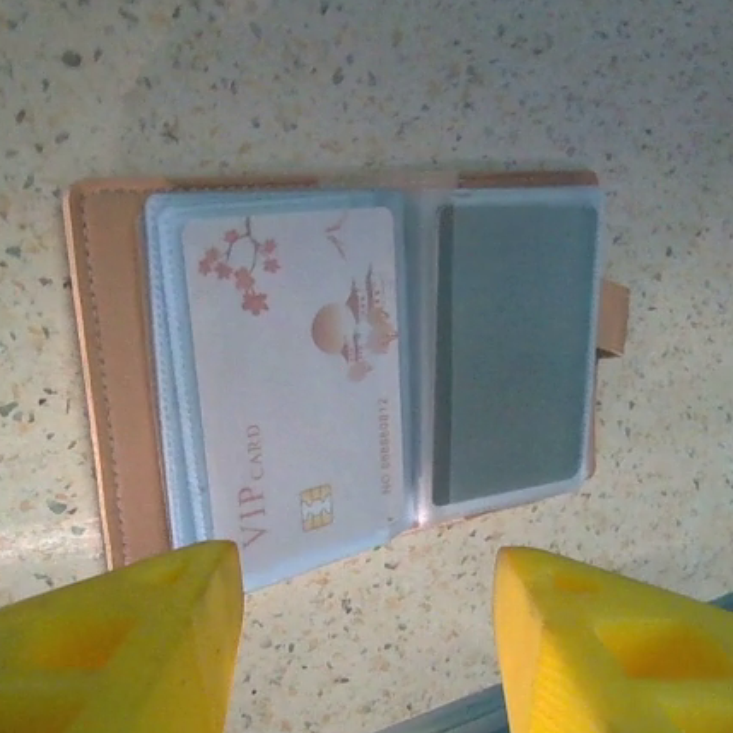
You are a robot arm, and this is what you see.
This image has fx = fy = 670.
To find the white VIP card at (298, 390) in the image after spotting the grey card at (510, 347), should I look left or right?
left
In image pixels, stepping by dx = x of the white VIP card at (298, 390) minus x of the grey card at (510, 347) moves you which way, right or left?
left
